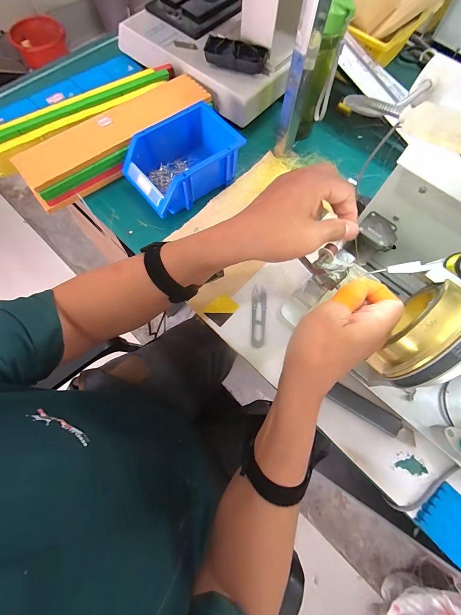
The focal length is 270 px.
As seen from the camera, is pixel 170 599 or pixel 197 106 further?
pixel 197 106

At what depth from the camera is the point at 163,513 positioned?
1.007 feet

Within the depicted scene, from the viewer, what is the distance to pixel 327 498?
0.96 m

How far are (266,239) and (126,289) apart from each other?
166 millimetres

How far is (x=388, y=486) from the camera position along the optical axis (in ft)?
1.18

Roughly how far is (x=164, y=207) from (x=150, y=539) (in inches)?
16.78

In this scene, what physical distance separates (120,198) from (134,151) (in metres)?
0.09

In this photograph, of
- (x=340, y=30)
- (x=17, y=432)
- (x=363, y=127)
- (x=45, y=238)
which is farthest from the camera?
(x=45, y=238)

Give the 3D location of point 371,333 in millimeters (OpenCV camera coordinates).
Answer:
(120, 22, 232)

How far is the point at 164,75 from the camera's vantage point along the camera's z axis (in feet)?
1.75

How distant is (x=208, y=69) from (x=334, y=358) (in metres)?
0.60

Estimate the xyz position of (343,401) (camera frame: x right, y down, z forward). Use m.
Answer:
(0.158, 0.131, 0.382)

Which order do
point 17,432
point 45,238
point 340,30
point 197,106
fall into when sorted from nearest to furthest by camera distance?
point 17,432
point 340,30
point 197,106
point 45,238

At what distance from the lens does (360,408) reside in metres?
0.38

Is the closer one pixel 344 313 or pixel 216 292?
pixel 344 313

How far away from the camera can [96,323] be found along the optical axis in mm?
319

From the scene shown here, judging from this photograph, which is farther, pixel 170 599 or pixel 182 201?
pixel 182 201

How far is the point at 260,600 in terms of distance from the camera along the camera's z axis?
26.6 centimetres

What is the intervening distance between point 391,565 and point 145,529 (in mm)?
1106

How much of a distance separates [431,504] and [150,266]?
45.2 cm

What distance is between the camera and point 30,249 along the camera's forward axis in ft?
4.78

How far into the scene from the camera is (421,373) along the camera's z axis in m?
0.24

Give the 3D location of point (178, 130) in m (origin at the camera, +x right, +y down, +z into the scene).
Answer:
(-0.093, -0.318, 0.489)
